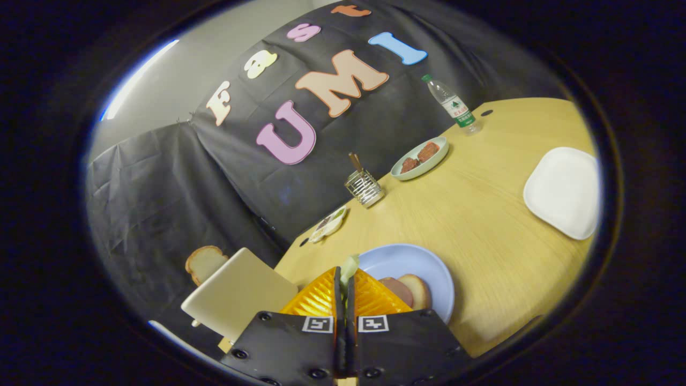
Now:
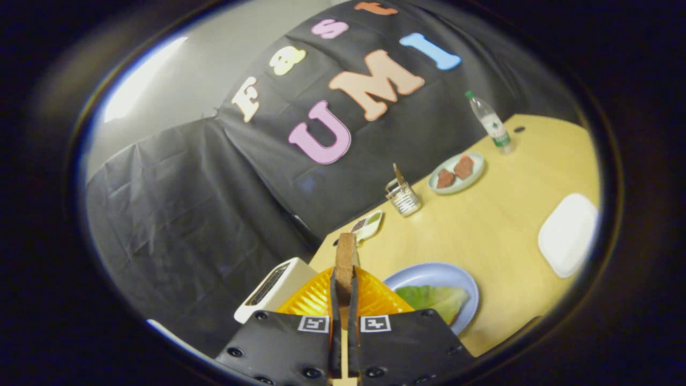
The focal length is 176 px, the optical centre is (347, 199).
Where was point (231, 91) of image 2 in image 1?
[206, 96]
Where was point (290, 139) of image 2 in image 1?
[258, 141]
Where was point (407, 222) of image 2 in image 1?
[370, 213]
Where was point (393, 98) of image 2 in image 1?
[357, 95]
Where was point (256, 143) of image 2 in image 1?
[226, 147]
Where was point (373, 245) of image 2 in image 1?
[336, 240]
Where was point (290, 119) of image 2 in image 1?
[258, 120]
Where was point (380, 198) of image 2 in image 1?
[347, 197]
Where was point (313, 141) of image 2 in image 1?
[280, 142]
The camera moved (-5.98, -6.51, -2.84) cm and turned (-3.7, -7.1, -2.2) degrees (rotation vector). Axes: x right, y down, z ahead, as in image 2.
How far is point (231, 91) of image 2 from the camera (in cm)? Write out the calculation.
Same point in image 1: (206, 96)
Lens distortion: too large to triangulate
Depth by eye ≈ 83.1 cm
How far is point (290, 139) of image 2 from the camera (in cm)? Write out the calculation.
Same point in image 1: (258, 141)
Lens distortion: too large to triangulate
Depth by eye ≈ 87.6 cm
